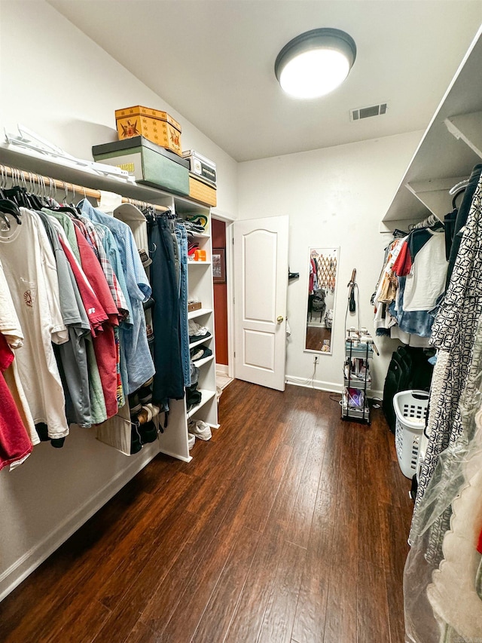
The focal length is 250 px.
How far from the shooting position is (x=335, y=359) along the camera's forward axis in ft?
9.94

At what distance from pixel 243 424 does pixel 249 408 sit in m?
0.29

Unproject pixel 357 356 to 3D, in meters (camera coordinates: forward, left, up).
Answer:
(2.48, -1.17, -0.35)

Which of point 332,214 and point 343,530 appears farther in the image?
point 332,214

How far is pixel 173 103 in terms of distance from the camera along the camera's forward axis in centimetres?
195

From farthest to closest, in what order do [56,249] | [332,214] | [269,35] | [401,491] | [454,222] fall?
1. [332,214]
2. [401,491]
3. [269,35]
4. [454,222]
5. [56,249]

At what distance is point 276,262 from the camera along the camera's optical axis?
2838 mm

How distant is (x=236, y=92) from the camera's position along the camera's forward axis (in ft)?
5.96

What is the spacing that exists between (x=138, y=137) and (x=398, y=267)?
6.33ft

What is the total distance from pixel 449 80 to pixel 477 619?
272 cm

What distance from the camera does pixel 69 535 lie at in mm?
1409

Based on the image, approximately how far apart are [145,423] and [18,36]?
199 cm

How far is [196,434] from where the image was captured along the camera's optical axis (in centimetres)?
224

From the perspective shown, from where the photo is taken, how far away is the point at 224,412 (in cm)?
265

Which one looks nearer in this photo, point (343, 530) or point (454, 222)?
point (454, 222)

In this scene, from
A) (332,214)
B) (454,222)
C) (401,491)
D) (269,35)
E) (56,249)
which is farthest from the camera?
(332,214)

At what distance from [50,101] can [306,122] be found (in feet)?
6.25

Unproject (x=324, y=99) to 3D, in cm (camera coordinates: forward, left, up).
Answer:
(186, -62, 167)

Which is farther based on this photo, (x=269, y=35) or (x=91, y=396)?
(x=269, y=35)

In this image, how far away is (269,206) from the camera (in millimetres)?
3008

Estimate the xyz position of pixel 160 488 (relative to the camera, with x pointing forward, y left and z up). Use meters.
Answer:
(1.74, 0.56, -1.17)

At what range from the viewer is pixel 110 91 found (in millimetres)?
1530

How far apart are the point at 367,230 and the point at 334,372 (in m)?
1.67
